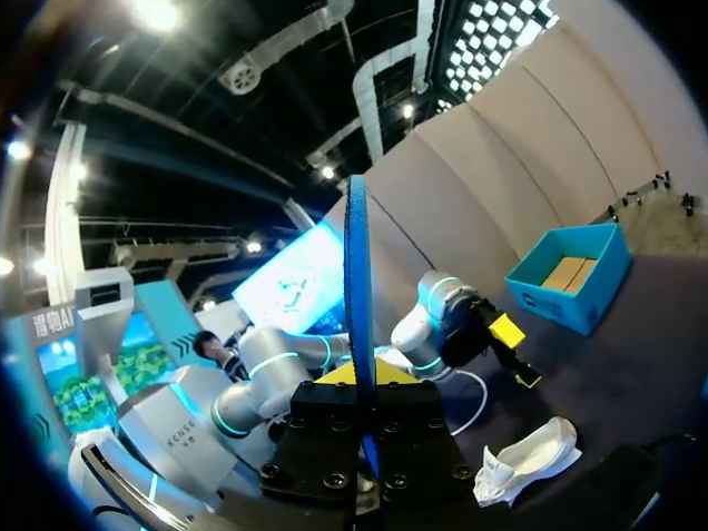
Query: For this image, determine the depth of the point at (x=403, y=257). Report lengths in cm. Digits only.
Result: 200.4
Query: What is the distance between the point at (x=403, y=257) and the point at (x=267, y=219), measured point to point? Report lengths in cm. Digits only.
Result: 519.6
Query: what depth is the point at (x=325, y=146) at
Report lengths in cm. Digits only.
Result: 549.9
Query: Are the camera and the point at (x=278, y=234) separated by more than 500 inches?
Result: no
